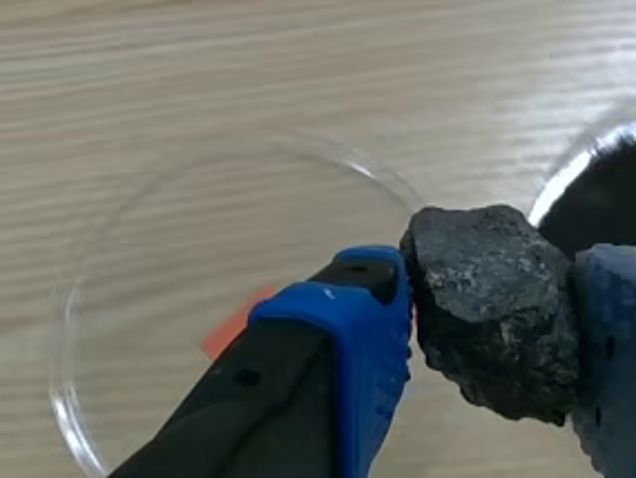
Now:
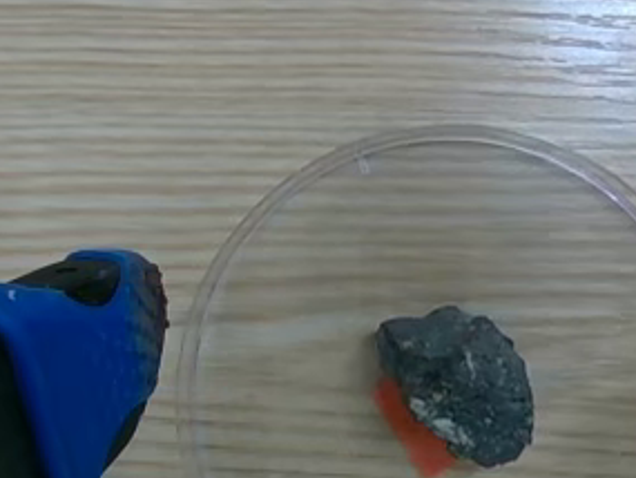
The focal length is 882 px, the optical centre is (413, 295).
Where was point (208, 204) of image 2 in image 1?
[66, 228]
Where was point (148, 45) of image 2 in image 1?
[14, 126]
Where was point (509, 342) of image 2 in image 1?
hidden
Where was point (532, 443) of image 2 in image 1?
hidden
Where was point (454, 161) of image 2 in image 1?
[244, 169]
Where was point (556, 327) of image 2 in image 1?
hidden
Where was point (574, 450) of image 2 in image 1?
hidden
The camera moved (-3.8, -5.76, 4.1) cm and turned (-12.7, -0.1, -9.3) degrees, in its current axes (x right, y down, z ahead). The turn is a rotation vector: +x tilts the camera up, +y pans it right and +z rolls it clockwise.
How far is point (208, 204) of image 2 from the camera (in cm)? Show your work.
Match in image 1: (66, 228)
Lens distortion: small
Corrected for the turn = (66, 228) rotated by (12.7, 0.1, 9.3) degrees = (83, -34)
Parallax in y = -34 − 204 = -238 px
Pixels from centre = -34 − 295 = -329 px
Depth = (focal length × move down − pixels from centre × move ahead) ÷ parallax = (882 × (-5.76) − (-329) × 4.1) ÷ (-238) = (-5080.32 − (-1348.9)) ÷ (-238) = -3731.42 ÷ (-238) = 15.7 cm
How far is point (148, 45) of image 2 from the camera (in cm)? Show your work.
Match in image 1: (14, 126)
Lens distortion: small
Corrected for the turn = (14, 126) rotated by (12.7, 0.1, 9.3) degrees = (36, -158)
Parallax in y = -158 − 45 = -203 px
Pixels from centre = -158 − 295 = -453 px
Depth = (focal length × move down − pixels from centre × move ahead) ÷ parallax = (882 × (-5.76) − (-453) × 4.1) ÷ (-203) = (-5080.32 − (-1857.3)) ÷ (-203) = -3223.02 ÷ (-203) = 15.9 cm
